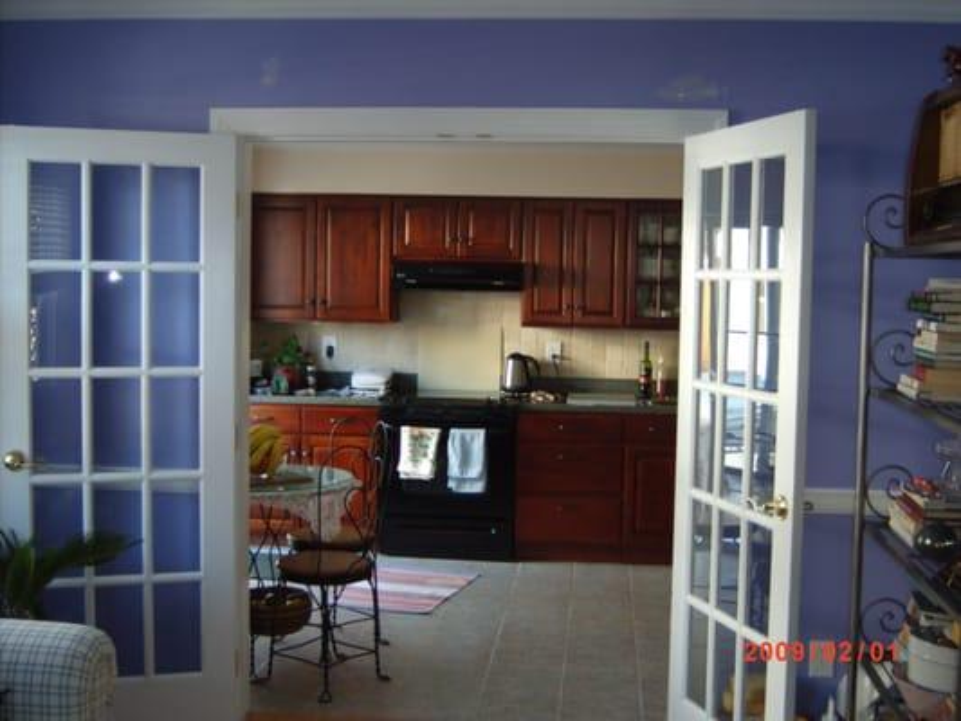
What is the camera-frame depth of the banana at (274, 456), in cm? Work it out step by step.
Edge pixels: (279, 438), (272, 473)
Real span across the line of sight ≈ 14.5 cm
Apparent span = √((279 − 272)² + (473 − 438)²) = 36 px
Focal length ≈ 1030 px
Depth = focal length × real span / apparent span = 1030 × 14.5 / 36 = 414.9 cm
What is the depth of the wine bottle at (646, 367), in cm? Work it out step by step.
Edge pixels: (648, 341), (644, 402)
Real span across the line of sight ≈ 38.3 cm
Apparent span = √((648 − 644)² + (402 − 341)²) = 61 px
Depth = focal length × real span / apparent span = 1030 × 38.3 / 61 = 646.7 cm
